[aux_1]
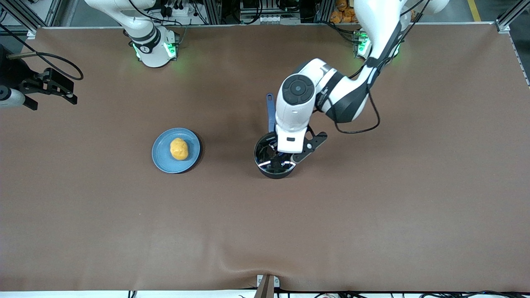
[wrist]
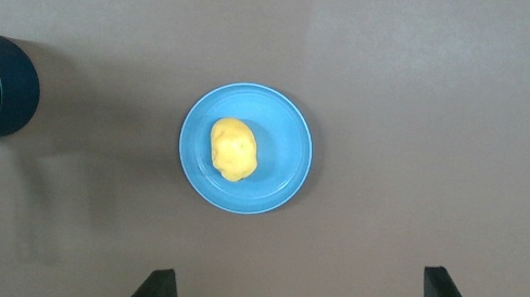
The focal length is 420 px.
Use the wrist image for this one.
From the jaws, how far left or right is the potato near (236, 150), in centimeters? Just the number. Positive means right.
-11.4
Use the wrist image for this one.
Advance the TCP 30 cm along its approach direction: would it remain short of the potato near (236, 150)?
Yes.
